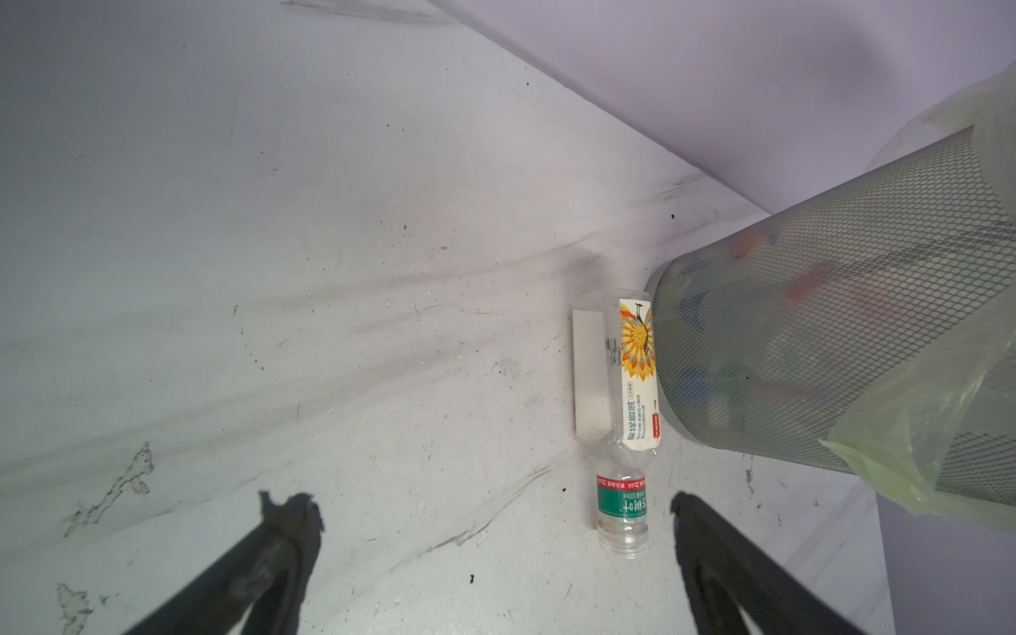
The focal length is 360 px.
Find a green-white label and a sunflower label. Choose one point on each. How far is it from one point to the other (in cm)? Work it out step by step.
Green-white label: pixel (619, 495), depth ≈ 28.9 cm
Sunflower label: pixel (640, 408), depth ≈ 28.7 cm
Difference in the image plane ≈ 6.8 cm
Depth difference = 28.9 - 28.7 = 0.2 cm
Straight-line distance = √(difference in the image plane² + depth difference²) = √(6.8² + 0.2²) = 6.8 cm
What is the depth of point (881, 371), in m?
0.22
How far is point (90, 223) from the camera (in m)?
0.21
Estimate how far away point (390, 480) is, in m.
0.26
